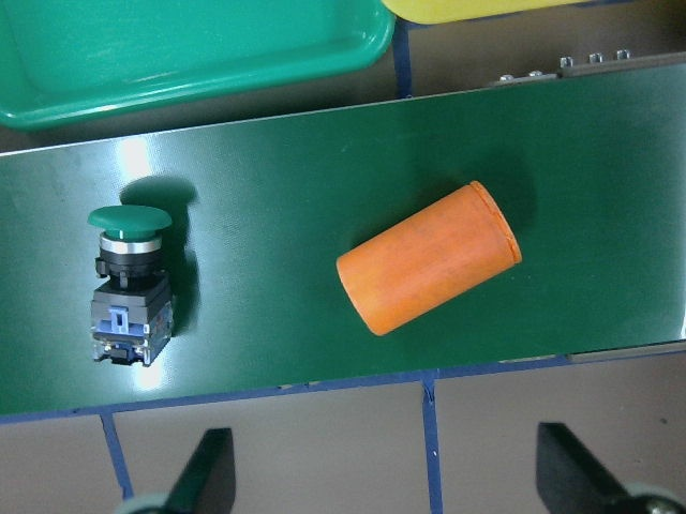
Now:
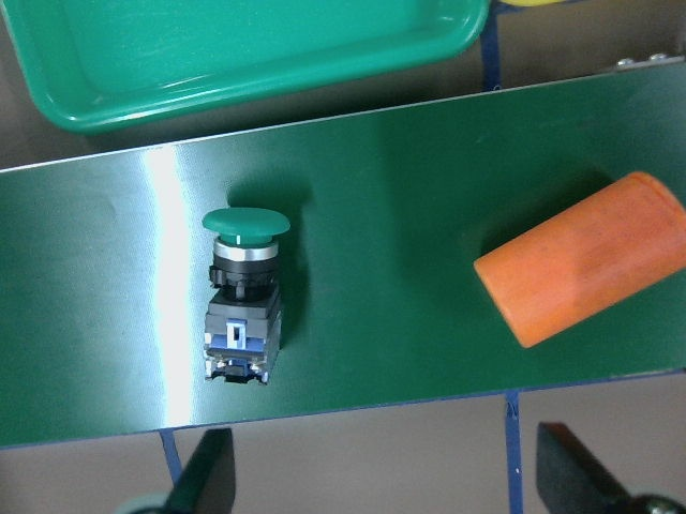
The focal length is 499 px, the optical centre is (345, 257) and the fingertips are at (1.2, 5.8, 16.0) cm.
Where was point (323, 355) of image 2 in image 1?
[212, 341]
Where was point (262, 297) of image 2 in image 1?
[145, 287]
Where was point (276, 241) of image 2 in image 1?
[158, 236]
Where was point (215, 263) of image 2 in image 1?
[101, 256]
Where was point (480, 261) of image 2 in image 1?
[341, 258]
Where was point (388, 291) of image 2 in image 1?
[270, 283]
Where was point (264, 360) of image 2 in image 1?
[144, 344]
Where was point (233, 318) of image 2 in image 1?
[115, 305]
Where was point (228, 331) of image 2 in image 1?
[112, 317]
